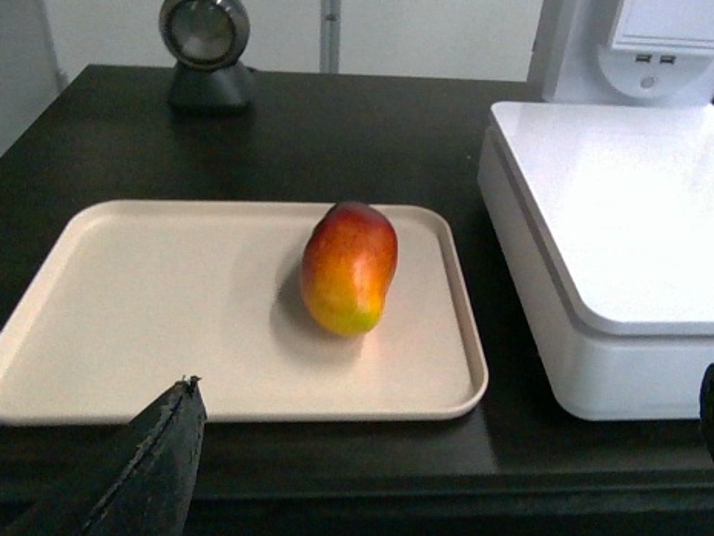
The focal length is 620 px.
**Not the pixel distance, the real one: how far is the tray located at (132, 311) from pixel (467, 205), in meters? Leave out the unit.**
0.294

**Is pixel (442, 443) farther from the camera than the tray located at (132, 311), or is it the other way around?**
tray located at (132, 311)

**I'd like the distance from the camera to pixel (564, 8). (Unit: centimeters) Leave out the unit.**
56.7

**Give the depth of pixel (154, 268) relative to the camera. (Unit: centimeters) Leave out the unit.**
47.1

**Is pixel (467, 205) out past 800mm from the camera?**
no

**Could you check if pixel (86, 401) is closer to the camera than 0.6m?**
yes

